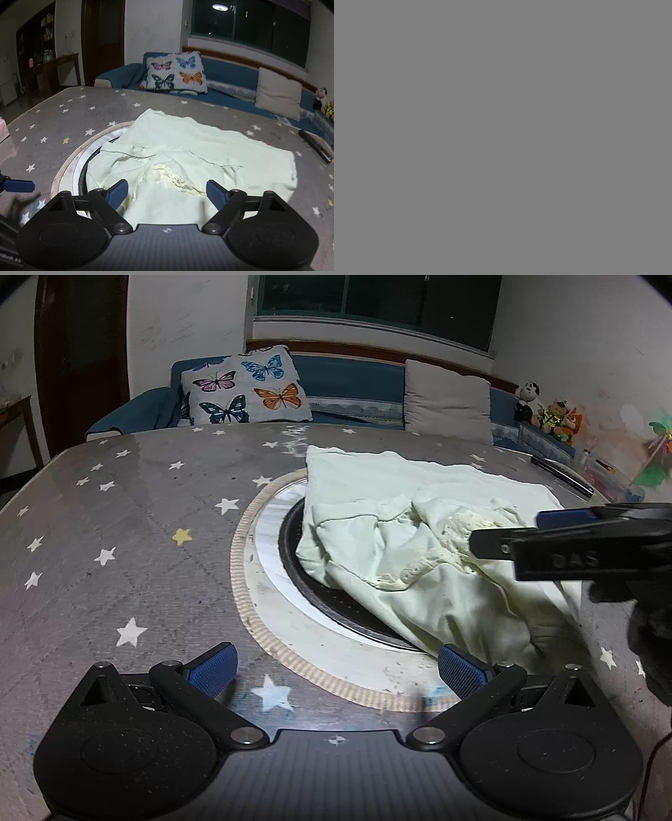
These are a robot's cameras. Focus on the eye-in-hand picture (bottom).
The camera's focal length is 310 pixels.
Input: Range to pixel <149, 685> in inches?
Output: Depth: 3.3 inches.
Input: Please determine how far apart pixel <116, 654> and pixel <507, 417> are. I need it in inches.
Output: Looks like 92.9 inches.
Input: Does pixel <507, 417> or pixel <116, 654> sit farther from the camera?
Output: It would be pixel <507, 417>.
Input: Please determine how far apart pixel <191, 709> and pixel <606, 548> are. I need it in inches.
Output: It comes to 5.8 inches.
Input: Of pixel <191, 709> and pixel <302, 410>, is the latter farther from the camera? Write 1 for yes and 0 for no.
Output: 1
Input: Can you tell me whether pixel <606, 548> or pixel <493, 631> is closer to the camera?
Output: Pixel <606, 548>, by the look of it.
